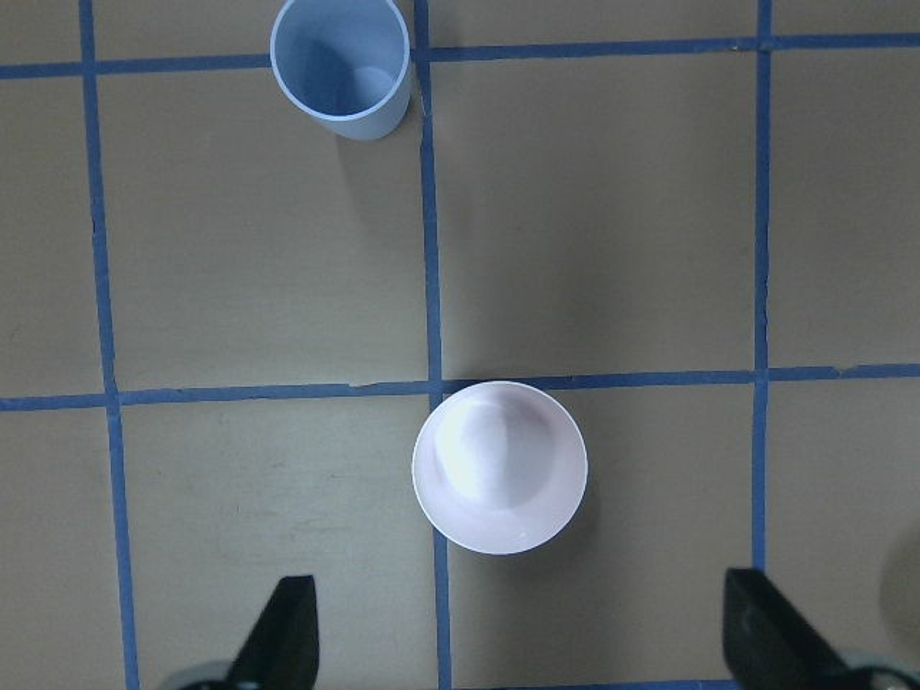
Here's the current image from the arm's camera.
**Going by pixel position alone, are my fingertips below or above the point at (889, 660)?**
above

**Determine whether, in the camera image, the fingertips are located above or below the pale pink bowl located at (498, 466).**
below

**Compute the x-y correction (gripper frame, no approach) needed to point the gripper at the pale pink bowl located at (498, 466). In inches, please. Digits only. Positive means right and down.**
0.4, 2.7

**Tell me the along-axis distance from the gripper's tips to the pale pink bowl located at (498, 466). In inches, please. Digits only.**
12.9

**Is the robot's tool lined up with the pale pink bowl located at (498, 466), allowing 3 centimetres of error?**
nope

